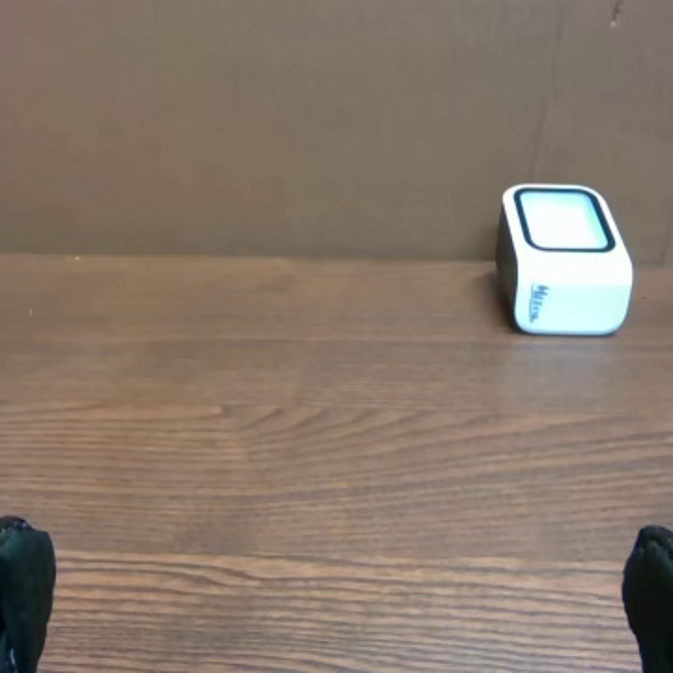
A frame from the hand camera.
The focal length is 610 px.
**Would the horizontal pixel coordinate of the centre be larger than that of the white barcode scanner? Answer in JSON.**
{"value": "no"}

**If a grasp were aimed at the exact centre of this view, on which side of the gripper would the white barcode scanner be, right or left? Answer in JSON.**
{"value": "right"}

